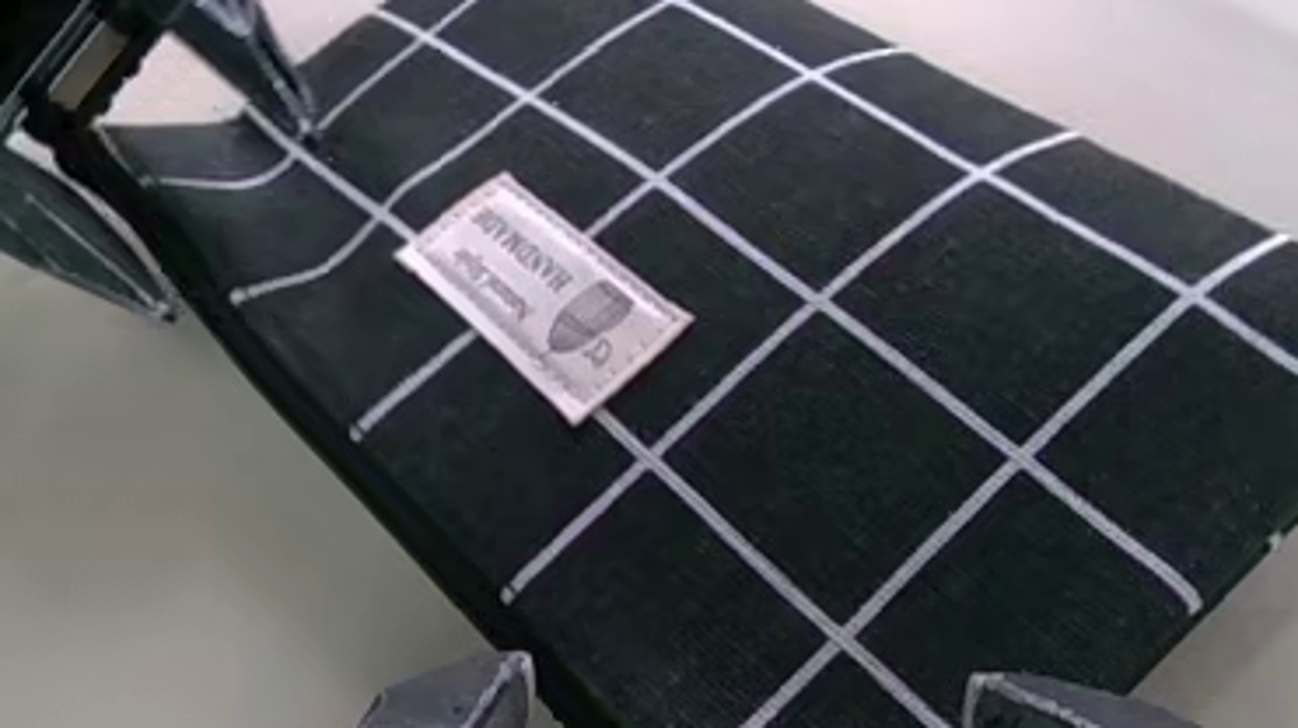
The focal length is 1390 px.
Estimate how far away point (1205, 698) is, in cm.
19.6
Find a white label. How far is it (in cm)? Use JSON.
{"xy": [544, 292], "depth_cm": 23.7}
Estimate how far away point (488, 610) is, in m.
0.212
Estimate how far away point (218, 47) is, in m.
0.247
